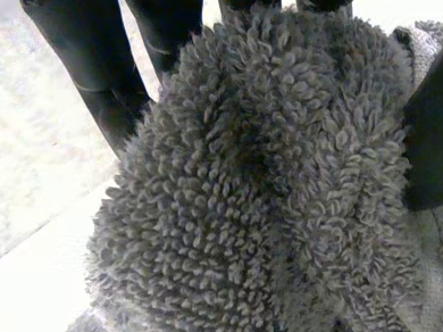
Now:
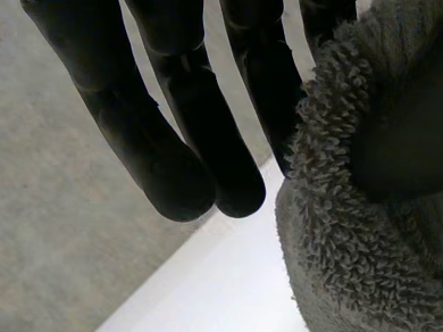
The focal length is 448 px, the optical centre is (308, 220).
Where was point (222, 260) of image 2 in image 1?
[17, 312]
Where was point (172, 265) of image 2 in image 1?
out of view
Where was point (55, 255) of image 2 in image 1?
out of view
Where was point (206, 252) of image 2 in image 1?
[1, 296]
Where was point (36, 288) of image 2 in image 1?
out of view
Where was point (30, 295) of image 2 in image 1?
out of view
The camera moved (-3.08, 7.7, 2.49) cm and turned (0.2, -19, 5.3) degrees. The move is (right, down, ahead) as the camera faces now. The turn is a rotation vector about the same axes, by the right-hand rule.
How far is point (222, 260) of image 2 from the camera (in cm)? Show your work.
In image 1: (17, 312)
Lens distortion: small
With the camera's turn undone = (17, 312) rotated by (-0.2, 19, -5.3) degrees = (204, 318)
Parallax in y = 318 - 260 = 58 px
Pixels from centre = 318 - 220 = 98 px
Depth = (focal length × move down - pixels from centre × move ahead) / parallax = (448 × 7.7 - 98 × 2.49) / 58 = (3449.6 - 244.02) / 58 = 3205.58 / 58 = 55.3 cm
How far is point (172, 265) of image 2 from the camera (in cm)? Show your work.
In image 1: out of view, so can't triangulate
Depth ≈ 67.5 cm
